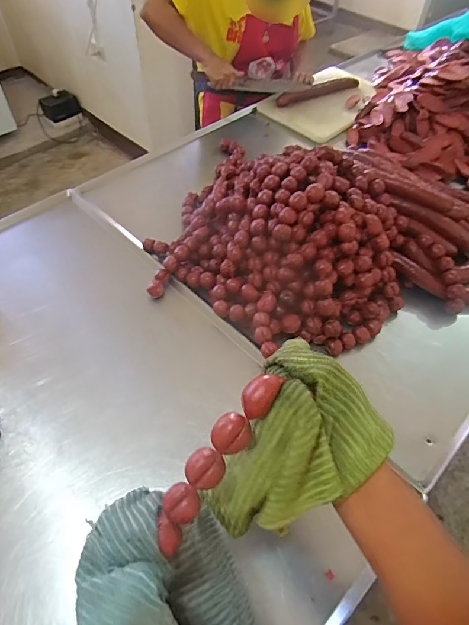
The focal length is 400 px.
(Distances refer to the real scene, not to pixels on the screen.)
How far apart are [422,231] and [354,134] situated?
50.4 cm

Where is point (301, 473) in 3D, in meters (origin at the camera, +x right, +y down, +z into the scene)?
(0.060, 0.144, 0.360)

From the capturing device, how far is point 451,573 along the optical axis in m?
0.35

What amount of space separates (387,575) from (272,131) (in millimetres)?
1224

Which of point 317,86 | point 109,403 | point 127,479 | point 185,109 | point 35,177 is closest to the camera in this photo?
point 127,479

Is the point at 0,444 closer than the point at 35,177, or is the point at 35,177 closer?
the point at 0,444

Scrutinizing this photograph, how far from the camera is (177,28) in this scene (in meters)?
1.12

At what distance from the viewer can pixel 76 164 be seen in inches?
96.34

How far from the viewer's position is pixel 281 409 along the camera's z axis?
0.36 metres

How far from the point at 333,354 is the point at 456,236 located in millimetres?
433

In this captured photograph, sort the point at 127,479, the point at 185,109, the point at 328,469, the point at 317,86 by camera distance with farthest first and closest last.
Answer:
1. the point at 185,109
2. the point at 317,86
3. the point at 127,479
4. the point at 328,469

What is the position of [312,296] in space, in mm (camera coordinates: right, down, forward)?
(153, -32, 783)

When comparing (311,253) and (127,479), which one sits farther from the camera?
(311,253)

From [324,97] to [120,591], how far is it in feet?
4.86

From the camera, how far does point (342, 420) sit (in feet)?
1.19

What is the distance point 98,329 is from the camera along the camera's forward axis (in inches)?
33.12

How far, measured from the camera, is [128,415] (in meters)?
0.73

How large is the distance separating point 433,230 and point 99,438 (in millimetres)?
814

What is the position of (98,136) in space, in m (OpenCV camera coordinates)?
(-0.835, -1.082, 2.473)

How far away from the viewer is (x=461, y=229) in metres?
0.94

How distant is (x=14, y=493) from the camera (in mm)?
645

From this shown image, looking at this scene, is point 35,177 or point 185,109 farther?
point 35,177

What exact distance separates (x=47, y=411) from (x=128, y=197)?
611 mm
